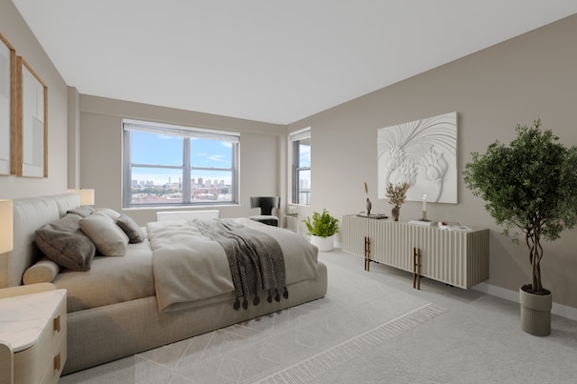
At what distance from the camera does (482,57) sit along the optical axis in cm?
289

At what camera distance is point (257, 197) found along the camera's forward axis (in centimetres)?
589

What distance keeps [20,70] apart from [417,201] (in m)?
4.41

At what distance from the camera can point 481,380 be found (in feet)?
5.31

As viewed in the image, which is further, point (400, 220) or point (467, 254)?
point (400, 220)

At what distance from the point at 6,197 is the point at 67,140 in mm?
2398

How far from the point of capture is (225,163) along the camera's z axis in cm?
611

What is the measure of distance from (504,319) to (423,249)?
0.89 meters

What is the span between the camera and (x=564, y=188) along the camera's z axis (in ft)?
6.49

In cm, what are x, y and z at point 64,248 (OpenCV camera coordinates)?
(-154, 39, 181)

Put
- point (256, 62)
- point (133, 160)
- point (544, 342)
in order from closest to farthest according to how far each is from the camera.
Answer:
point (544, 342) < point (256, 62) < point (133, 160)

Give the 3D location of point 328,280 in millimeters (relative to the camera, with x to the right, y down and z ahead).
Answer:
(509, 1120, 3322)

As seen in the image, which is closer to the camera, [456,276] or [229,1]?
[229,1]

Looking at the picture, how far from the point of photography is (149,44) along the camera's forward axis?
2851 millimetres

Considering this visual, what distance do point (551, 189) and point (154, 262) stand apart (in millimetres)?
3134

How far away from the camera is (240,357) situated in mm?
1835

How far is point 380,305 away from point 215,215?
3.94 metres

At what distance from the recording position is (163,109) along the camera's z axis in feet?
16.5

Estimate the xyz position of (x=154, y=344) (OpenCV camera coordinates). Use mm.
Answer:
(-968, 1107, 1912)

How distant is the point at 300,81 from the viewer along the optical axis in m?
3.83

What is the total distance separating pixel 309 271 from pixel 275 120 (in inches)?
168

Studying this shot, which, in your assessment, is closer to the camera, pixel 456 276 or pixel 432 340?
pixel 432 340

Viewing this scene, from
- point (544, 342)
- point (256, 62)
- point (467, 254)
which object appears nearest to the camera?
point (544, 342)
